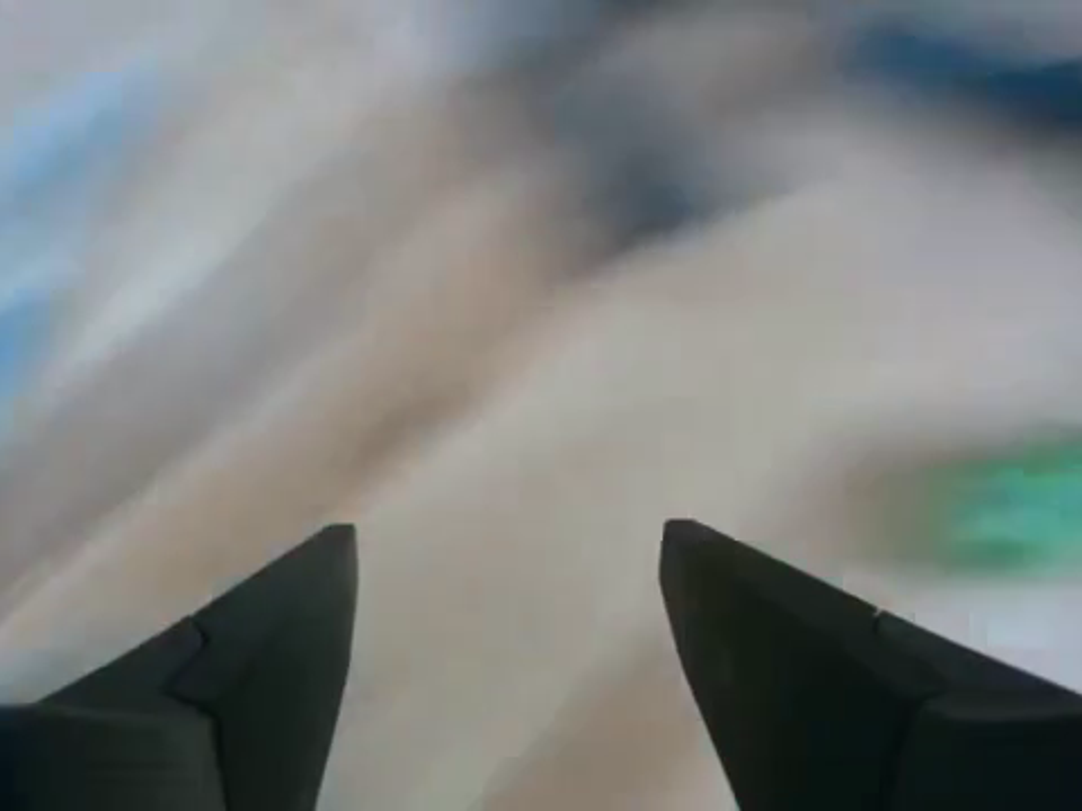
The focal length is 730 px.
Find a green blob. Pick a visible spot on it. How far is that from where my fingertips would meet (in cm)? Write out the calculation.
Where the fingertips would meet: pixel (518, 540), depth ~ 11.0 cm
Green blob: pixel (1058, 501), depth ~ 28.4 cm
Forward = object depth - fingertip depth = 28.4 - 11.0 = 17.4 cm
Right of the fingertips ~ 22.9 cm
Down from the fingertips ~ 1.6 cm
Distance = sqrt(forward**2 + right**2 + down**2) = sqrt(17.4**2 + 22.9**2 + 1.6**2) = 28.8 cm
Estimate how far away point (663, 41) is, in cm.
26.2
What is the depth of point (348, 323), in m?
0.230
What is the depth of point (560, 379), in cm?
24.4
